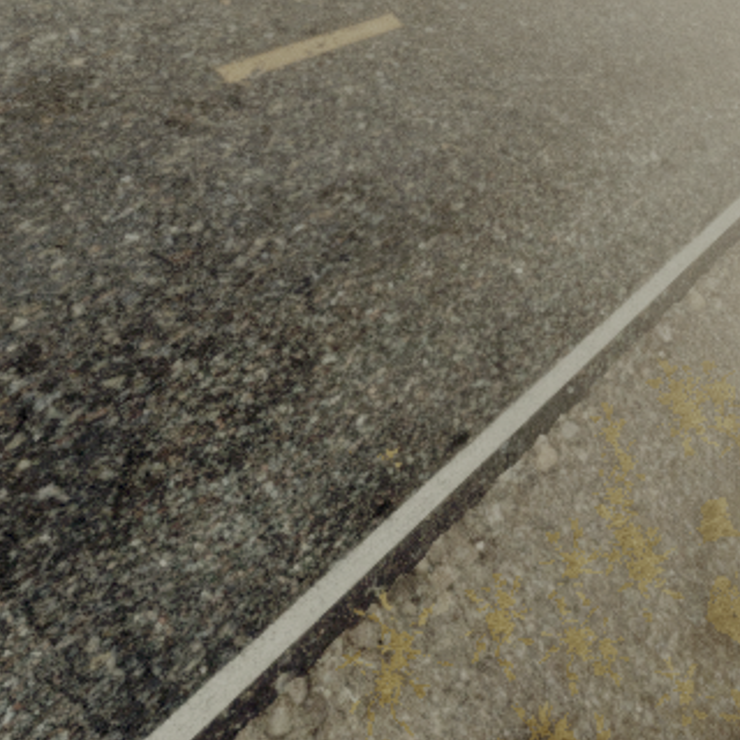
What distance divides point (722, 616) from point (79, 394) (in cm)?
499

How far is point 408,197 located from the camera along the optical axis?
629cm

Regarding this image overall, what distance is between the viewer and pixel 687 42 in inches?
379

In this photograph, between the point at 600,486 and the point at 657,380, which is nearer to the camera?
the point at 600,486

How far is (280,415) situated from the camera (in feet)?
16.2

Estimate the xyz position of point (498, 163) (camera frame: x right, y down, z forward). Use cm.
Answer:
(121, -197, 699)

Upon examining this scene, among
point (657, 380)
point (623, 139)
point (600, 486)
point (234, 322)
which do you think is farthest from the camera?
point (623, 139)

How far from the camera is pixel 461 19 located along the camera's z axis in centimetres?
773

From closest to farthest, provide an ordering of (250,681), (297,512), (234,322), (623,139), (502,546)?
(250,681) → (297,512) → (234,322) → (502,546) → (623,139)

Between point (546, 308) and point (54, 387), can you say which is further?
point (546, 308)

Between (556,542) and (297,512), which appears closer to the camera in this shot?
(297,512)

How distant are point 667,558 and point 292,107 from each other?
4.74 metres

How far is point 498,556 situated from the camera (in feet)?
17.8

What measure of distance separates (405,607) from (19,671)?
2.34 metres

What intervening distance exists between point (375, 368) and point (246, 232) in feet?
4.55

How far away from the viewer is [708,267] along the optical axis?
799 cm

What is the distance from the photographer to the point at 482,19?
789 centimetres

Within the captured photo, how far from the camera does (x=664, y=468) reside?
255 inches

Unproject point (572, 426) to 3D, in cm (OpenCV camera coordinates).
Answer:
(168, 46, 622)

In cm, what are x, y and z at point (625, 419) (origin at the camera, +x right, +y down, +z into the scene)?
(223, 43, 655)

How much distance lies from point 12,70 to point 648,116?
6.65 meters

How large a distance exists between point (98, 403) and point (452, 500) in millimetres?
2505

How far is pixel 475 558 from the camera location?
5323mm
